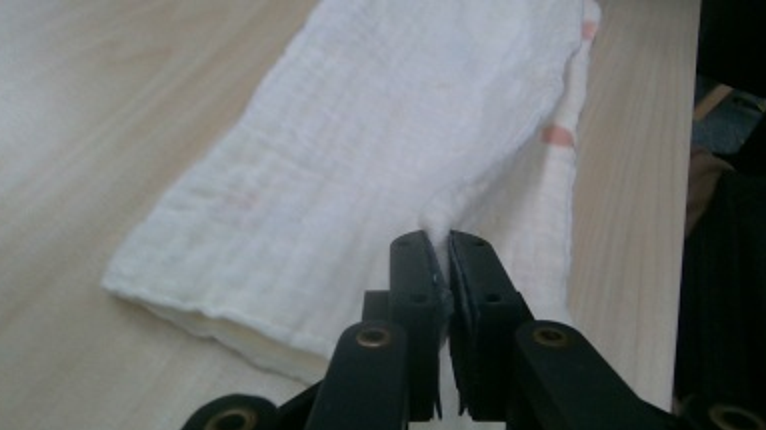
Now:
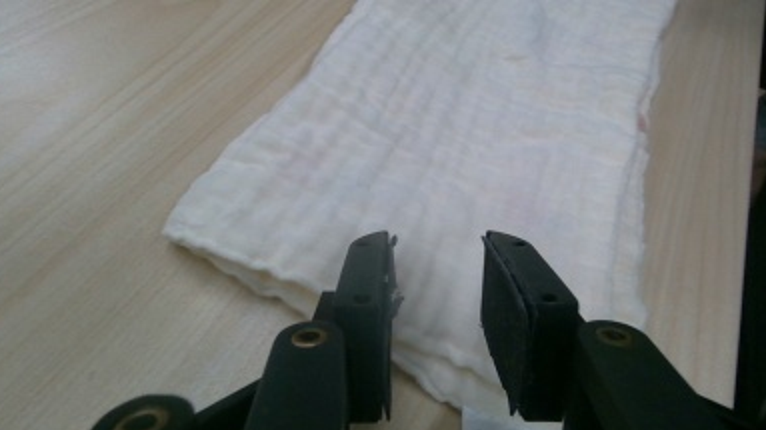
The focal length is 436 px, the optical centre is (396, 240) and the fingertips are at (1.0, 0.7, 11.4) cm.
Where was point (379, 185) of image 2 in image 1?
[310, 218]
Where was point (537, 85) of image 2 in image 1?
[465, 110]
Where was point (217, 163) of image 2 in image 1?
[152, 213]
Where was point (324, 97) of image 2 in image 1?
[255, 140]
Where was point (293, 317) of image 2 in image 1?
[231, 356]
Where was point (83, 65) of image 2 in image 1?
[34, 124]
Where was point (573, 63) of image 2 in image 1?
[501, 86]
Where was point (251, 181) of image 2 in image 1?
[184, 227]
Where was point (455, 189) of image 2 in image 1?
[386, 215]
